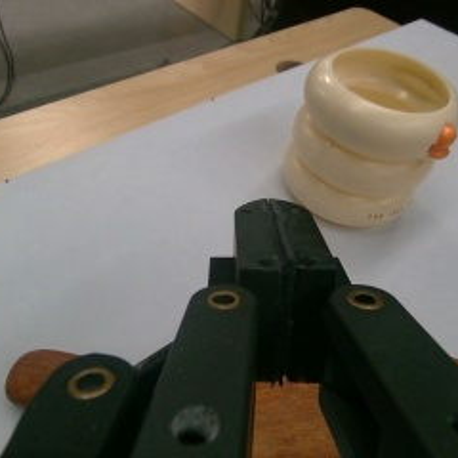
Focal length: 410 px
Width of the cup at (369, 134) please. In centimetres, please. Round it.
10 centimetres
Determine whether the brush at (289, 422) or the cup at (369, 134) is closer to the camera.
the brush
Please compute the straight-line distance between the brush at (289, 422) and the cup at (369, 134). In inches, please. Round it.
7 inches
